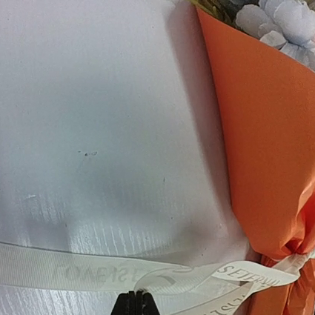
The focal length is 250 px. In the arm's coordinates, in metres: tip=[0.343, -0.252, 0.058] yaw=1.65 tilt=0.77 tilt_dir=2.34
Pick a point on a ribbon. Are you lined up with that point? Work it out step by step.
Ribbon: pixel (55, 270)
Going straight down, the gripper lands at: (82, 264)
Offset right in the image ≈ -0.016 m
Offset up in the image ≈ -0.002 m
Image right, in the arm's axes = (cos(yaw), sin(yaw)) = (cos(1.65), sin(1.65)) = (-0.079, 0.997)
Image up, in the arm's axes = (-sin(yaw), cos(yaw)) = (-0.997, -0.079)
Move = offset right × image right + offset up × image up = -0.016 × (-0.079, 0.997) + (-0.002) × (-0.997, -0.079) = (0.003, -0.016) m
Goal = tip + move = (0.343, -0.252) + (0.003, -0.016) = (0.346, -0.268) m
Distance to move = √(0.003² + (-0.016)²) = 0.016 m
Lined up (within 0.02 m)? 0.016 < 0.02, so yes
